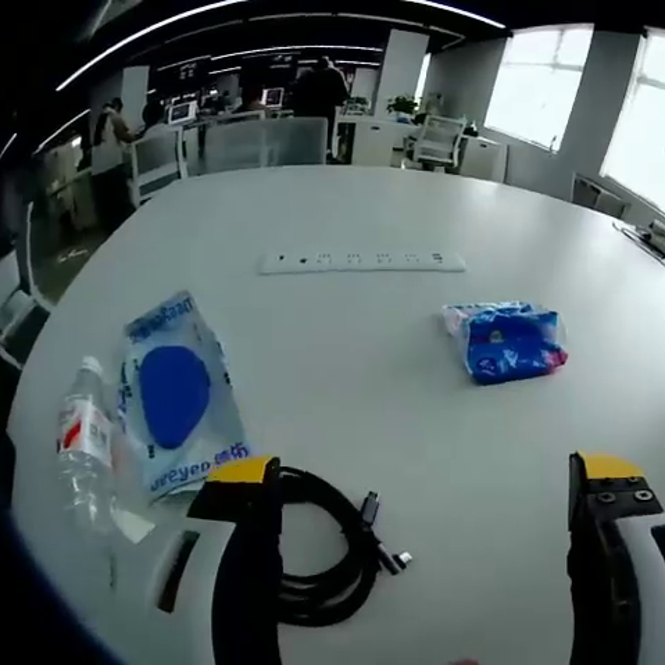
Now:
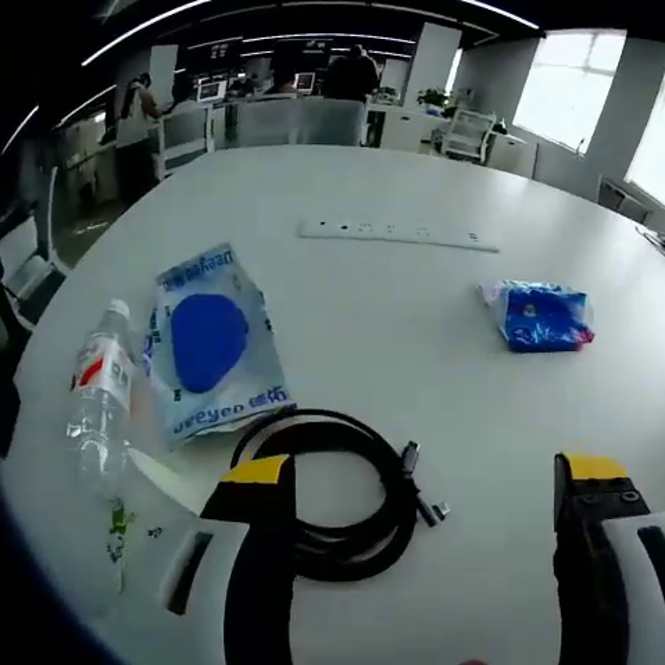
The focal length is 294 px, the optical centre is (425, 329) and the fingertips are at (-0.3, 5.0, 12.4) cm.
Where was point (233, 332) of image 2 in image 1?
[197, 385]
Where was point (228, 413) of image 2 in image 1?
[196, 470]
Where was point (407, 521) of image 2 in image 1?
[369, 571]
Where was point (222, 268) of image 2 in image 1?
[183, 317]
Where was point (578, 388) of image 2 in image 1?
[552, 414]
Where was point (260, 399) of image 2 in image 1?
[224, 455]
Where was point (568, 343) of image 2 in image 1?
[539, 369]
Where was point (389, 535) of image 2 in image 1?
[354, 582]
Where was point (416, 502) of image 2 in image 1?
[377, 552]
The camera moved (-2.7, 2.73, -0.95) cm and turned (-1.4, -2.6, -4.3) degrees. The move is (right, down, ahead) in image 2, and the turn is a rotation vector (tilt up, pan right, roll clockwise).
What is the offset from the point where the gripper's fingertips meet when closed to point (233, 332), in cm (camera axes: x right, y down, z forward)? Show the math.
In image 1: (197, 385)
Lens distortion: too large to triangulate
Estimated depth ≈ 21.2 cm
Right of the camera ≈ -16.3 cm
Down from the camera ≈ 0.2 cm
Offset = (right, down, depth) - fingertips = (-16.3, 0.2, 21.2) - (-0.3, 5.0, 12.4) = (-16.0, -4.8, 8.8) cm
Between the fingers? no
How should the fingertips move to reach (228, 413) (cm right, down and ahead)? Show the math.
In image 1: (196, 470)
Lens distortion: too large to triangulate
Estimated depth ≈ 15.9 cm
Right of the camera ≈ -13.2 cm
Down from the camera ≈ 5.6 cm
Offset = (right, down, depth) - fingertips = (-13.2, 5.6, 15.9) - (-0.3, 5.0, 12.4) = (-12.9, 0.6, 3.5) cm
Between the fingers? no
